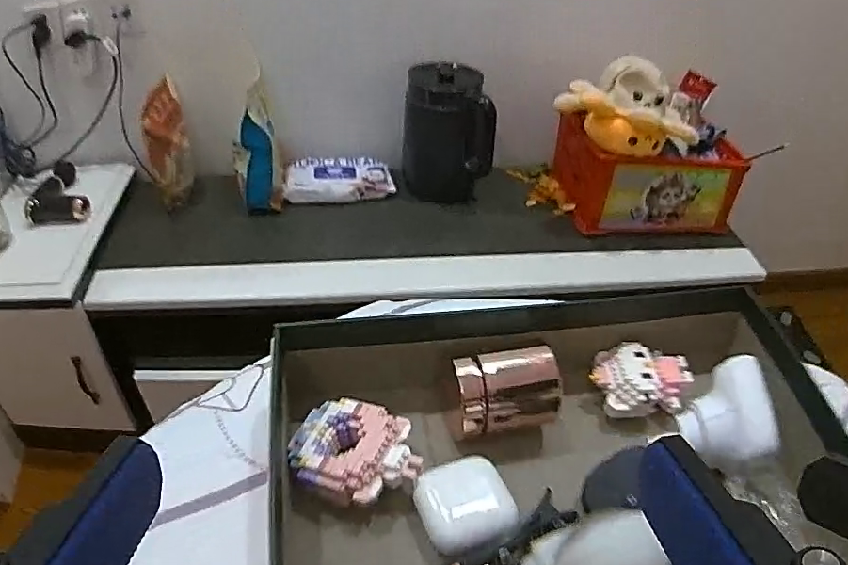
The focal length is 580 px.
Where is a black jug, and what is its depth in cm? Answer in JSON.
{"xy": [445, 134], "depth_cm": 95.4}
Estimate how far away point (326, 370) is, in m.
0.298
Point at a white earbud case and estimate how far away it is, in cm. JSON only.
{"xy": [464, 503], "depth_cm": 24.5}
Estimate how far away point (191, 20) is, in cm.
92.5
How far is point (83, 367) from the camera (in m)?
0.892
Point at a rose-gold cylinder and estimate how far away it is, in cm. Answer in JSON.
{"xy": [506, 403], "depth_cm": 27.7}
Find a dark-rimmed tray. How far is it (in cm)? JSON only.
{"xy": [277, 503], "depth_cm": 22.0}
